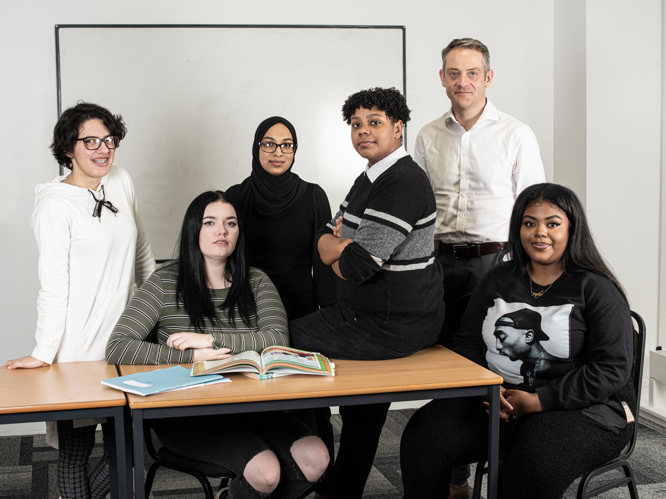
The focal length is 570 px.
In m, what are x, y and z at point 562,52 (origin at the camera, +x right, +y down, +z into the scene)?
(1.42, -1.22, 3.52)

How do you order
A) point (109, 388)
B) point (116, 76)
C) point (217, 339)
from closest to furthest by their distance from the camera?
point (109, 388) < point (217, 339) < point (116, 76)

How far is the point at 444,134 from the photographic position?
2.47 m

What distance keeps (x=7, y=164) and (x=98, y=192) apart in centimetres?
143

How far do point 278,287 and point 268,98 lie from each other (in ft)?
4.58

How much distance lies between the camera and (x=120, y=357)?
1814 mm

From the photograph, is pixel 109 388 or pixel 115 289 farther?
pixel 115 289

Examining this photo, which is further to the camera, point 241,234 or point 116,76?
point 116,76

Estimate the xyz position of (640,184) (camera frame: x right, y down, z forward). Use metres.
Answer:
(1.85, -0.39, 3.41)

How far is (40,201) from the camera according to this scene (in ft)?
6.55

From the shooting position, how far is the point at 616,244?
3.42 meters

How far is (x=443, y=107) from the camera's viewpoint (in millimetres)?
3503

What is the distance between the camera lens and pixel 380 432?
7.67ft

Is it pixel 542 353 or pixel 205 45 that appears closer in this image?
pixel 542 353

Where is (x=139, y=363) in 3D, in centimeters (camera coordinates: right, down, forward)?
(-62, 37, 182)

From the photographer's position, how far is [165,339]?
1.95 m

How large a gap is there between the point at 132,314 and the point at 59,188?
1.78ft

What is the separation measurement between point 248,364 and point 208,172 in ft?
6.25

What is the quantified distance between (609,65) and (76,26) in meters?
3.05

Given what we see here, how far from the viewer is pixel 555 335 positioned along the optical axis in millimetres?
1761

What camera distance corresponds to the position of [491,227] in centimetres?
236

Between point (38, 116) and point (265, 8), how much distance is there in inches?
55.7

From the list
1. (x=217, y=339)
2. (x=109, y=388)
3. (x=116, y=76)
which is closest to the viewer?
(x=109, y=388)
